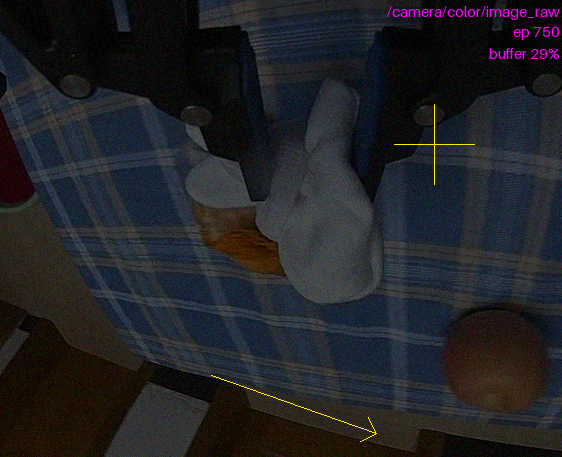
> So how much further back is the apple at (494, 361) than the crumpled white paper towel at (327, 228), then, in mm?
91 mm
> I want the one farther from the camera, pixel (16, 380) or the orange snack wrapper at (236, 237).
Pixel (16, 380)
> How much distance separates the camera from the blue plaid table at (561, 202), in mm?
184 mm
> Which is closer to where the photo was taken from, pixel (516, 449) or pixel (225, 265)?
Pixel (225, 265)
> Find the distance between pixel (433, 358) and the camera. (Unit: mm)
295 mm
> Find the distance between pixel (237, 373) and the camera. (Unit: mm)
415 mm
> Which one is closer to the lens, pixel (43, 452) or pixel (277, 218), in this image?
Pixel (277, 218)
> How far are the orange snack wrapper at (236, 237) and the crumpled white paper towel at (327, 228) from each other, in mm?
121 mm
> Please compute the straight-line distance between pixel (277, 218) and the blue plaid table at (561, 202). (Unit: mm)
169 mm
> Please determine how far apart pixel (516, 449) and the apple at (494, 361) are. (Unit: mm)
1504 mm
